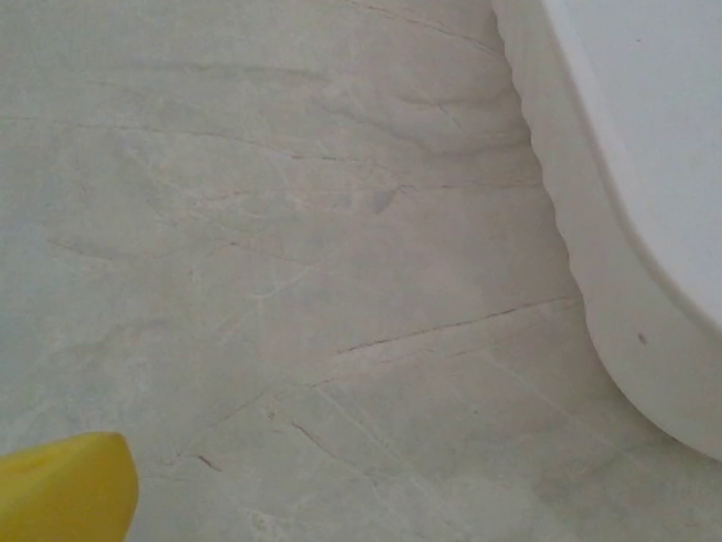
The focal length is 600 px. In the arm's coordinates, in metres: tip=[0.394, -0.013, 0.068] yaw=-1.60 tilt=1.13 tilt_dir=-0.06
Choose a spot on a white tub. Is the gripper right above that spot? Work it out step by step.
White tub: at (715, 28)
Going straight down, the gripper lands at: (420, 538)
Offset right in the picture ≈ 0.119 m
Offset up in the picture ≈ 0.186 m
Picture right, in the arm's axes = (cos(yaw), sin(yaw)) = (cos(-1.60), sin(-1.60)) = (-0.029, -1.000)
Picture up, in the arm's axes = (-sin(yaw), cos(yaw)) = (1.000, -0.029)
Move = offset right × picture right + offset up × picture up = 0.119 × (-0.029, -1.000) + 0.186 × (1.000, -0.029) = (0.183, -0.124) m
Target = tip + move = (0.394, -0.013) + (0.183, -0.124) = (0.577, -0.137) m
Distance to move = √(0.183² + (-0.124)²) = 0.221 m
Lined up (within 0.02 m)? 0.221 ≥ 0.02, so no
